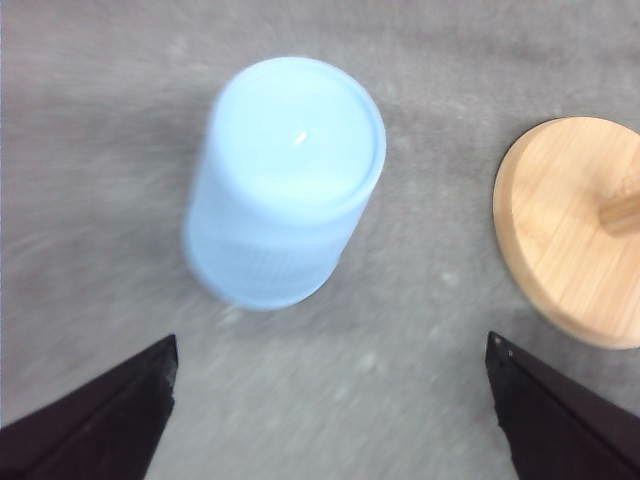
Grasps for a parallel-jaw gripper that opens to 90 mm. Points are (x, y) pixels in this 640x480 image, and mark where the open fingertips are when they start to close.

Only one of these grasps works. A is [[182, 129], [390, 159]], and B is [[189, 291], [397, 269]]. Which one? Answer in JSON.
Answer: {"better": "A", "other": "slips"}

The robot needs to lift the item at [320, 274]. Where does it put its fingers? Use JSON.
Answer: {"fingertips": [[177, 154], [384, 215]]}

